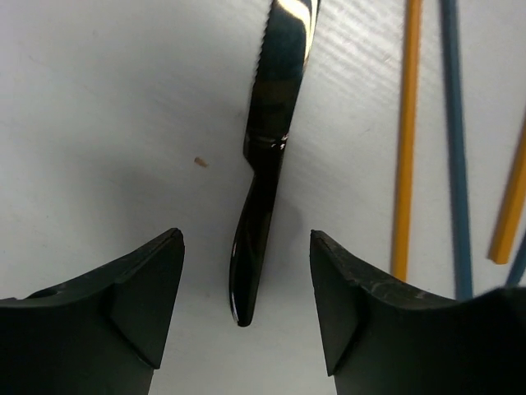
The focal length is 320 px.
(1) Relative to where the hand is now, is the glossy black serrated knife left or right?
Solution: Right.
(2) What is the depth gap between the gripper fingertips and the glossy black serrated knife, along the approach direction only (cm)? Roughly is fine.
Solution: 5 cm.
